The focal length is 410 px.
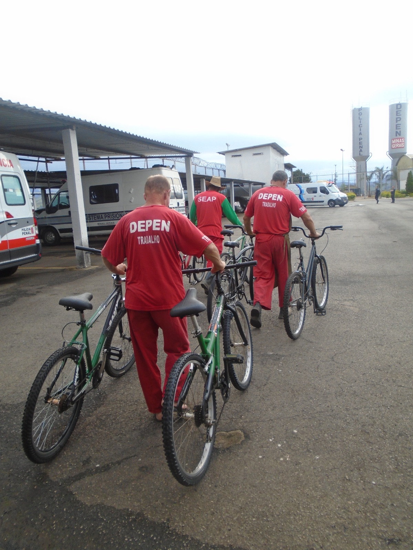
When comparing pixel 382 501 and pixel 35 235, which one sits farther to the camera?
pixel 35 235

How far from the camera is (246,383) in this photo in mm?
3613

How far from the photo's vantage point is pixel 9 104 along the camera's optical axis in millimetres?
8375

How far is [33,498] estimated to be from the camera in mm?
2445

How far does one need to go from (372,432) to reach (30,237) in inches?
338

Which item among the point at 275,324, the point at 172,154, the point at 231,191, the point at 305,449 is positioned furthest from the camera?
the point at 231,191

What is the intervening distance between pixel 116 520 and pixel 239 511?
678mm

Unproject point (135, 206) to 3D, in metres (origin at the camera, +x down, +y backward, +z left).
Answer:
(-2.54, -15.05, 2.63)

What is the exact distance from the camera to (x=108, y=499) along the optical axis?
2.40 metres

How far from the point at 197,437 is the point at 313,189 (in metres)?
38.6

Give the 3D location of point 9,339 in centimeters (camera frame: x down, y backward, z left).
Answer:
(83, -529, 255)

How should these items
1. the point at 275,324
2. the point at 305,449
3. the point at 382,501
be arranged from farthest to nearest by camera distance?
the point at 275,324
the point at 305,449
the point at 382,501

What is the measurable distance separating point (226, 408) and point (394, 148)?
84.6 meters

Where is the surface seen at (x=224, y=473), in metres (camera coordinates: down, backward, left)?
(1.26, -2.58, -0.12)

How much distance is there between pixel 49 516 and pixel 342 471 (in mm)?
1751

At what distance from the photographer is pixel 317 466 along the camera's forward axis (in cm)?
259

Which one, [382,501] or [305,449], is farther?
[305,449]

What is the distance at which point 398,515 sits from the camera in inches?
85.8

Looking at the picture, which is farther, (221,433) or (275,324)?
(275,324)

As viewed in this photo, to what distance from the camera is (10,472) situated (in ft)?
8.83

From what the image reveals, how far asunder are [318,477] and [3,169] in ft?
28.6

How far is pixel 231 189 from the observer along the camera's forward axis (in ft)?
97.2

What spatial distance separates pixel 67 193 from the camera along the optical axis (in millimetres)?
16500
